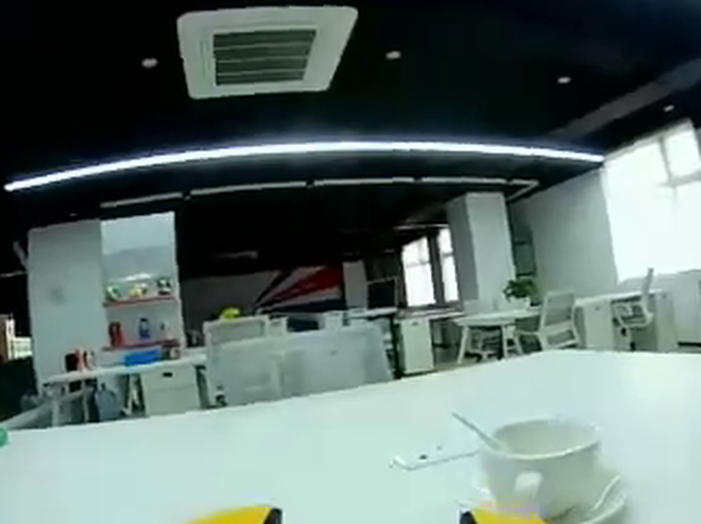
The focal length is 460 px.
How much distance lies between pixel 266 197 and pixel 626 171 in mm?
4477

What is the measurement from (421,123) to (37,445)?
12.870ft

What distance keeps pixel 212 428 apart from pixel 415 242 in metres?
4.93

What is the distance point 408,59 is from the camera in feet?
9.65

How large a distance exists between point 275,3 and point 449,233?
4.14 metres

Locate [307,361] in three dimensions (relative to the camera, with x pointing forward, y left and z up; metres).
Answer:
(1.177, 0.114, -0.260)

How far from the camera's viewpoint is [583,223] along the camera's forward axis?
18.218 feet

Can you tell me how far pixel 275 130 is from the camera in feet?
12.43

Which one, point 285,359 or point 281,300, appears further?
point 281,300

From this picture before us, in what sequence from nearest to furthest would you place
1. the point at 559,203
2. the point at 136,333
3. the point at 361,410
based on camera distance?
the point at 361,410
the point at 136,333
the point at 559,203

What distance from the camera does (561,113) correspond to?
397.3cm

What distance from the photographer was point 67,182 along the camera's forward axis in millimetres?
3937

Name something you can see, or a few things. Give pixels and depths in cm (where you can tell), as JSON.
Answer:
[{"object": "white saucer", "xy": [594, 512], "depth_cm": 26.2}, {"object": "white cup", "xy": [540, 456]}, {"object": "spoon", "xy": [471, 425]}]

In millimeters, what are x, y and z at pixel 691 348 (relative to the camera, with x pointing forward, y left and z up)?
(3977, -3802, -859)

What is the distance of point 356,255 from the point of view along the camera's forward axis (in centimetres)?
540.6

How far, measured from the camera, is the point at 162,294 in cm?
380.2

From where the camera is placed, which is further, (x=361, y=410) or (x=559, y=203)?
(x=559, y=203)

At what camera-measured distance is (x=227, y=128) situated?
3585 millimetres
